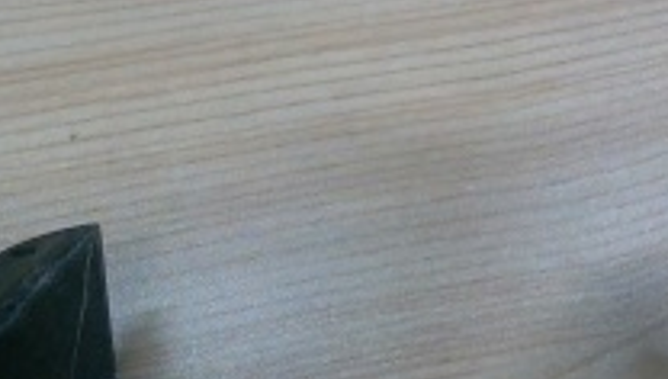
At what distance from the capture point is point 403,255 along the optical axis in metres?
0.107

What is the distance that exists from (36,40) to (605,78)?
10.2 centimetres

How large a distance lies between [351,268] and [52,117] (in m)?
0.058

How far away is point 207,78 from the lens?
12.4cm

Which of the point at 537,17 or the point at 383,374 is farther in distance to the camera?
the point at 537,17

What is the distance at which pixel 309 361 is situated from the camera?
0.098 metres

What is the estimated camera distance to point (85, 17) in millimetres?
131

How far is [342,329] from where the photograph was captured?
0.330 feet

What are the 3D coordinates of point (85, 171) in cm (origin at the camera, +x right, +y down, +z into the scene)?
(-4.1, -0.3, 11.4)

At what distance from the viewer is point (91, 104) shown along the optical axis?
121mm

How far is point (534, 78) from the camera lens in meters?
0.124

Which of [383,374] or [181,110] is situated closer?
[383,374]

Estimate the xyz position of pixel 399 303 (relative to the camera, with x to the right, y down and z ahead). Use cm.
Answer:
(1.0, 1.7, 10.3)

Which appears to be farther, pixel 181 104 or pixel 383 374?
pixel 181 104

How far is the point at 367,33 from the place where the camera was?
0.424 ft

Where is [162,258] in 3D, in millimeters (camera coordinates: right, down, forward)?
(-26, 11, 107)

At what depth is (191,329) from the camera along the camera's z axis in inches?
3.97

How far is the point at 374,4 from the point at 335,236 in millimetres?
49

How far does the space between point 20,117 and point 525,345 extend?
0.297 feet
